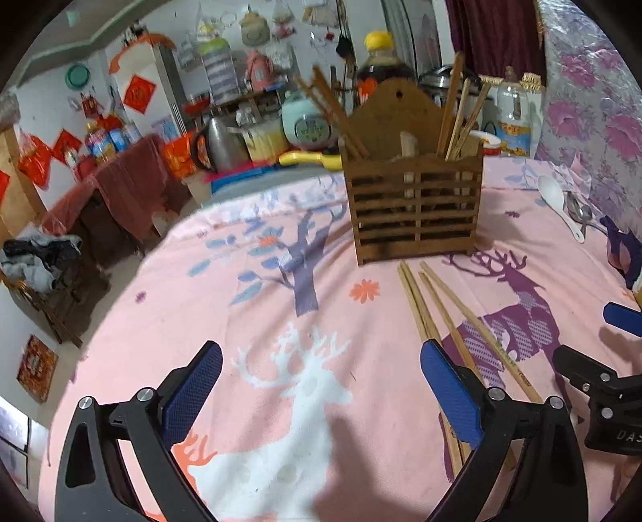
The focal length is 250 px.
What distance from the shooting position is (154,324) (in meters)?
0.26

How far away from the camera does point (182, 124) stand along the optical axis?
65.19 inches

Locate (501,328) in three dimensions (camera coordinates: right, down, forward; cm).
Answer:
(15.8, 4.8, 17.1)

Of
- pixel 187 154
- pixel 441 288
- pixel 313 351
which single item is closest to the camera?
pixel 313 351

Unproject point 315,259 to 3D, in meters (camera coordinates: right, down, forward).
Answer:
(-0.008, -0.016, 0.293)

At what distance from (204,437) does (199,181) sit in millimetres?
1850

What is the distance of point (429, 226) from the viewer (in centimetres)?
24.1

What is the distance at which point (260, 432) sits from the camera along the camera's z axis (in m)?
0.15

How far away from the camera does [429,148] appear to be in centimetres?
23.7

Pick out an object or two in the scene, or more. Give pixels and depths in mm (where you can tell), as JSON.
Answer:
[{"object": "wooden slatted utensil holder", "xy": [415, 200], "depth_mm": 225}, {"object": "dark bottle", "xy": [381, 60]}, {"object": "white spoon", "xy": [556, 198]}]

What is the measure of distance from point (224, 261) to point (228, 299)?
87mm

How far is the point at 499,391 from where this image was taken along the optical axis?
2.51 inches

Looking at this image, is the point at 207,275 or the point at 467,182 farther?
the point at 207,275

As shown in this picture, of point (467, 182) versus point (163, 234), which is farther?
point (163, 234)

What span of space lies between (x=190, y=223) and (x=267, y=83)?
1.66 metres

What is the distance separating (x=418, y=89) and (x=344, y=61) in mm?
2098

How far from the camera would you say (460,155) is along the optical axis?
21.1 centimetres

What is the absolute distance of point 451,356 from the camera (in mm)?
167
